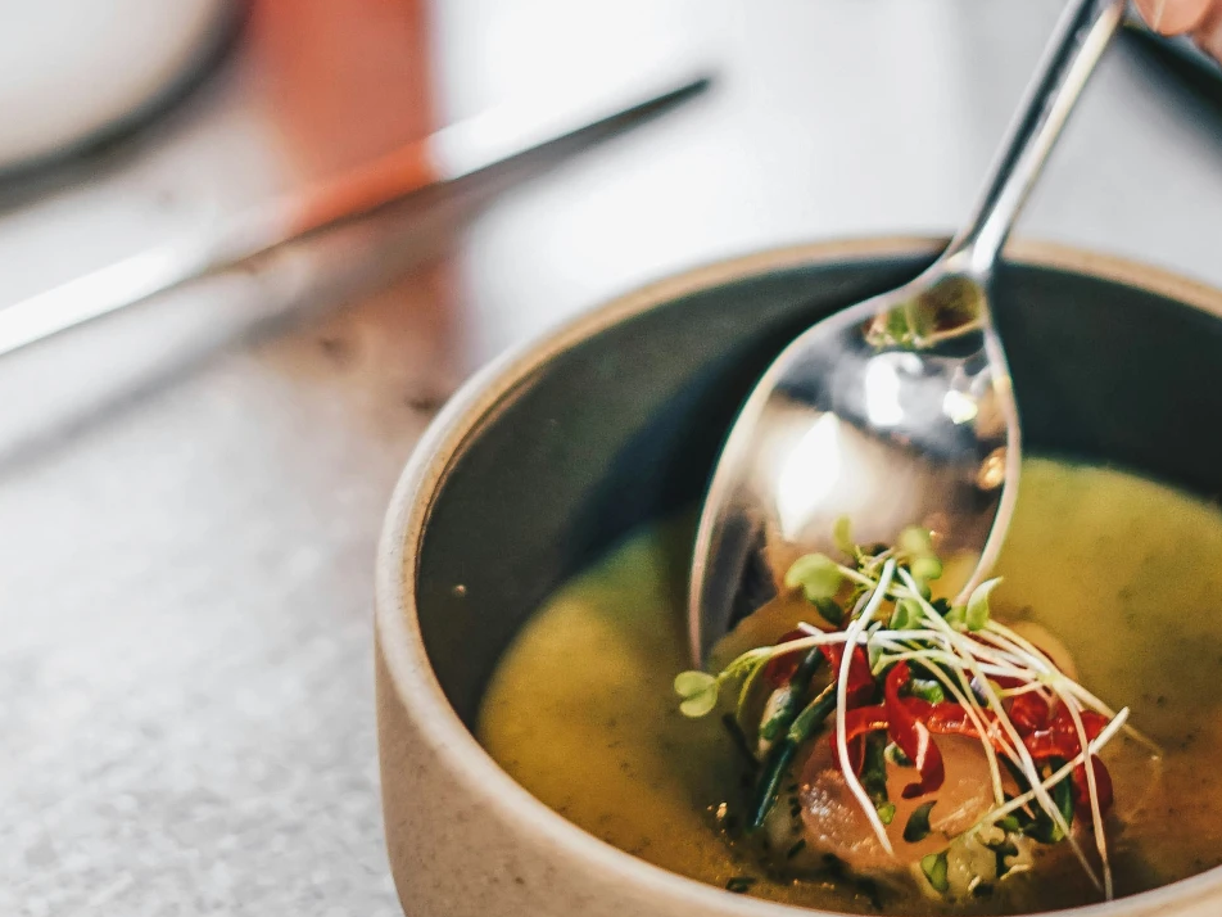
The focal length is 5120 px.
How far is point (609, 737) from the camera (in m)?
0.68
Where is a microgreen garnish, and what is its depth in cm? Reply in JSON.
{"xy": [910, 709], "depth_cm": 65.4}
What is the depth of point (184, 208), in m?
0.84
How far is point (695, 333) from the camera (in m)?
0.71
